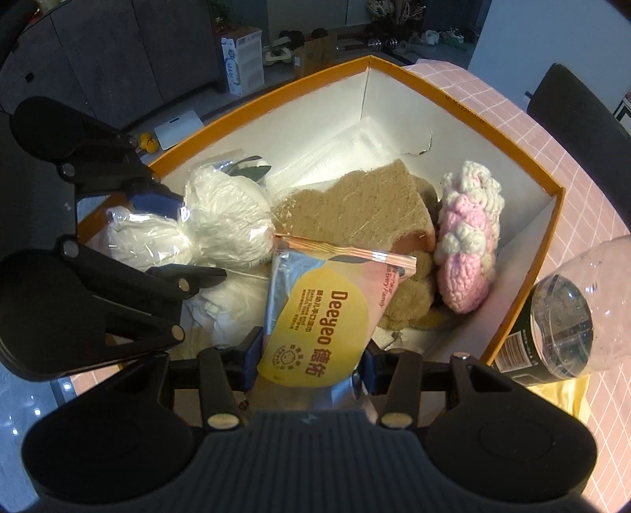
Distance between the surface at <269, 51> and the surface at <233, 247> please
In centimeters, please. 199.7 cm
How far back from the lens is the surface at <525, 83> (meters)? 1.178 m
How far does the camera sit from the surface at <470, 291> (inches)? 6.8 in
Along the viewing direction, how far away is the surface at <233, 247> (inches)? 6.3 in
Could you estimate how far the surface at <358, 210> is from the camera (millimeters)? 195 mm
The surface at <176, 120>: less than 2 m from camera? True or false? true
